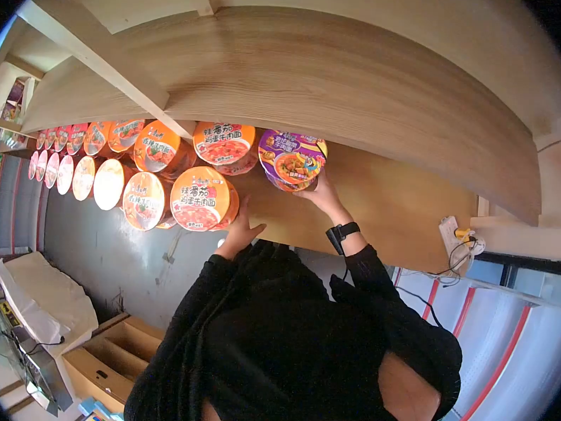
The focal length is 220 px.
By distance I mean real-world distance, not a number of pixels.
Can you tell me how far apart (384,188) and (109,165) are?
0.751 m

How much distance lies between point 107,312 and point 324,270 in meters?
1.817

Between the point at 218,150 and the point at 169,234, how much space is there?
108.6 centimetres

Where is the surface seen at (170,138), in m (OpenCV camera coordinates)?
(-0.245, -0.165, 0.423)

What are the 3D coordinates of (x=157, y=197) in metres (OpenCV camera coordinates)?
(-0.266, -0.030, 0.416)

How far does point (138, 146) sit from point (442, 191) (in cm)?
83.5

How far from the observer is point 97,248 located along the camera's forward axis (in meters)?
1.304

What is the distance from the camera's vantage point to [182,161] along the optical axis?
1.640ft

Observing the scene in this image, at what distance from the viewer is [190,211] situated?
41.9 cm

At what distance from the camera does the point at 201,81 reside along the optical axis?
293 mm

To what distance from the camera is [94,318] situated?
979 mm

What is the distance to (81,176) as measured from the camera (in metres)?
0.426

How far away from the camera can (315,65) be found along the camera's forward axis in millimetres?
291

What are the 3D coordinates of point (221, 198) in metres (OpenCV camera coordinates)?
(-0.115, -0.025, 0.417)

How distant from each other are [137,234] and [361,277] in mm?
1507

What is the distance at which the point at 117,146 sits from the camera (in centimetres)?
42.9

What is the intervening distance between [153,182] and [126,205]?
98mm

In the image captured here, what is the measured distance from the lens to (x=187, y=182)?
1.390 ft
